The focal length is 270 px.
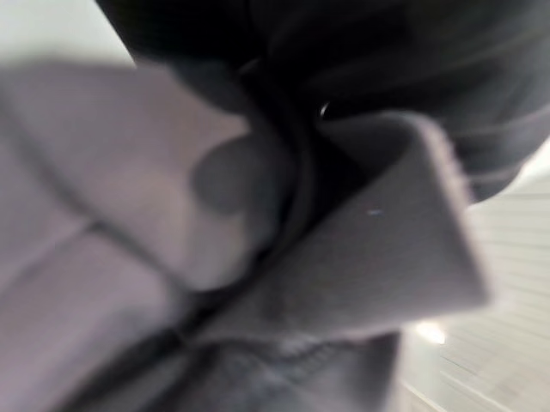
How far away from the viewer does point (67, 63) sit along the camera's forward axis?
69 mm

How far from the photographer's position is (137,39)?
0.11 meters

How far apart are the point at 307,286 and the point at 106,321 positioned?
0.05m

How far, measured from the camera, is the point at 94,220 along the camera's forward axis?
0.06 m

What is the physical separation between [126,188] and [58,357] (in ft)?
0.13

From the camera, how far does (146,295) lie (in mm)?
64

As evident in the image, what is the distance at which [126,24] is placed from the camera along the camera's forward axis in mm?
104

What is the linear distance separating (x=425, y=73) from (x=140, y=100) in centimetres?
7.2

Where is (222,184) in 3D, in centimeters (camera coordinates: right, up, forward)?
(-1.6, 1.0, 7.5)

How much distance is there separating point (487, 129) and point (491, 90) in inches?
0.41

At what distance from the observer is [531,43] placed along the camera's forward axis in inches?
1.98

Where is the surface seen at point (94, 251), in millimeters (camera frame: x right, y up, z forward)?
(-43, -7, 63)

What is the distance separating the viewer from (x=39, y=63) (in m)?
0.07

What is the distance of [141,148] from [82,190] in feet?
0.06

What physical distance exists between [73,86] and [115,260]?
0.05 m

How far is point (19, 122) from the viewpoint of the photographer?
0.204 ft

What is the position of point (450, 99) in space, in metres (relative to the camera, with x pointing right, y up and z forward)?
(0.038, 0.028, 0.061)

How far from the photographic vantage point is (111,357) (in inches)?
2.40
